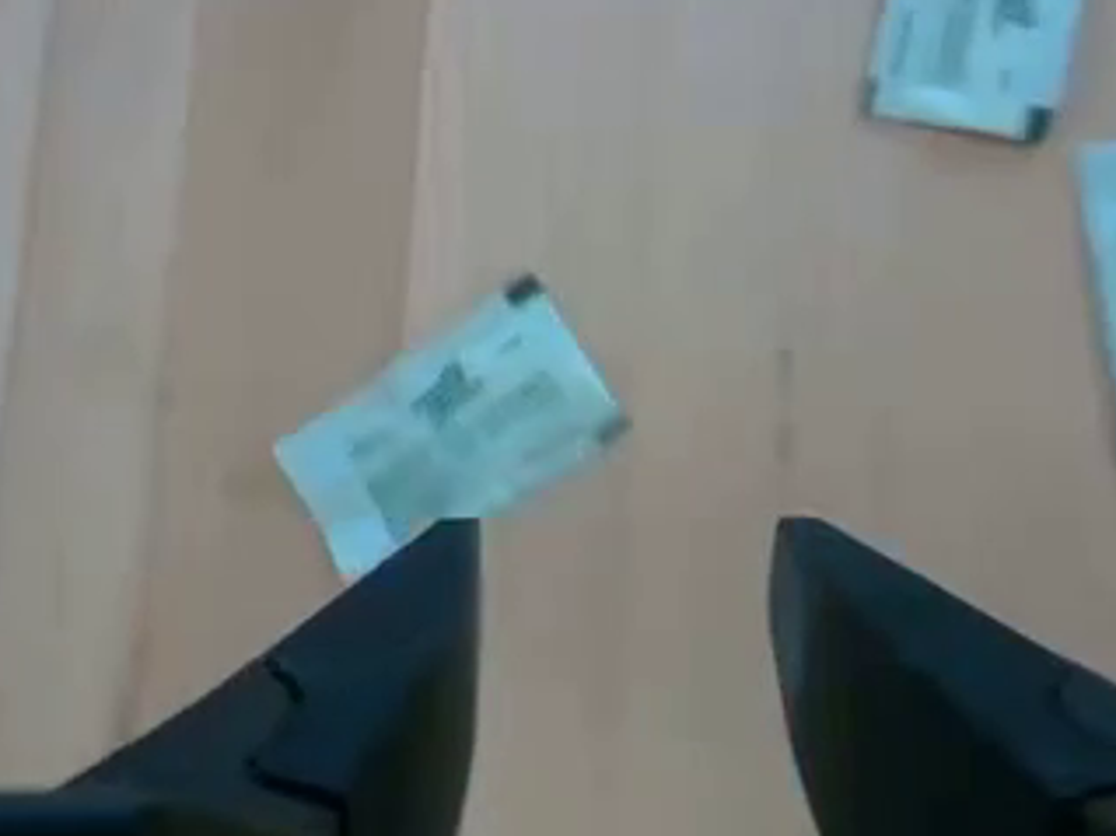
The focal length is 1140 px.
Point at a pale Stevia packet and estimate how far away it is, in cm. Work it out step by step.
Pixel: (488, 414)
Edges: (319, 524), (583, 352)
Span in pixels = √((583 - 319)² + (524 - 352)²) = 315 px
Actual span ≈ 6.1 cm
Depth = focal length · actual span / span in pixels = 1140 · 6.1 / 315 = 22.1 cm
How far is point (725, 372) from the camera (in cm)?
21.6
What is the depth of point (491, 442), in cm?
22.0
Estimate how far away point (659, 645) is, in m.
0.213
